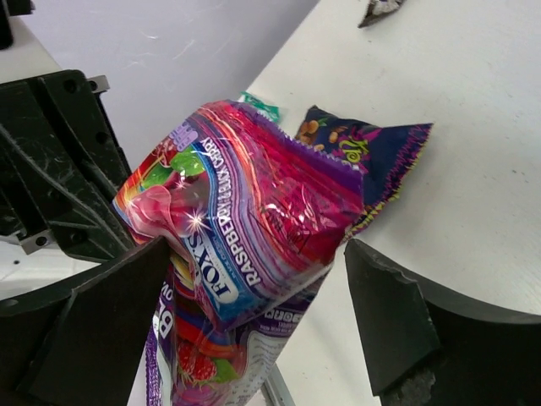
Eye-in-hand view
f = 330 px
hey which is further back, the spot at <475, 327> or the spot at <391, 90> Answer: spot at <391, 90>
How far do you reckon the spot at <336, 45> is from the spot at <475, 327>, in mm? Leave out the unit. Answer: 642
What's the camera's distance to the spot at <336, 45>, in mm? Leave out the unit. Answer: 607
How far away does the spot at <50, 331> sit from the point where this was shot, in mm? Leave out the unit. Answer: 70
